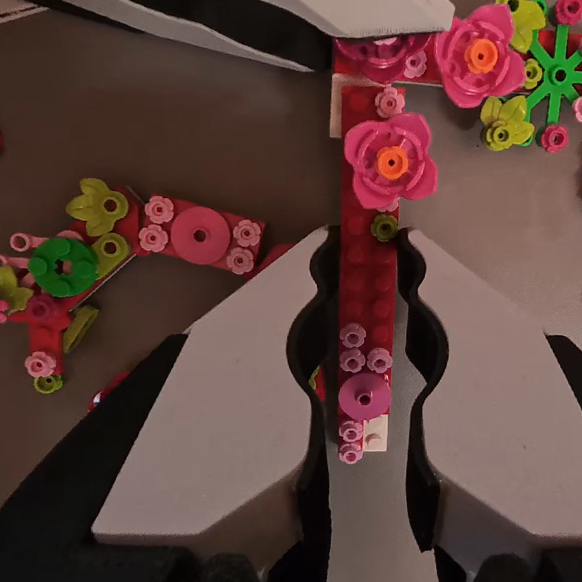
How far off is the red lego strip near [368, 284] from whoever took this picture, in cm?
Around 15.0 cm.
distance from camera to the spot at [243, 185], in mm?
Around 163 mm.
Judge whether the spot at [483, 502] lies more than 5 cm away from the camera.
Yes.
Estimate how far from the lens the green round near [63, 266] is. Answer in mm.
Around 157 mm.
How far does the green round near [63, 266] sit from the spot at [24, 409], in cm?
Around 5.8 cm.
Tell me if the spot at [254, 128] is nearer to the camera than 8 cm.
No.
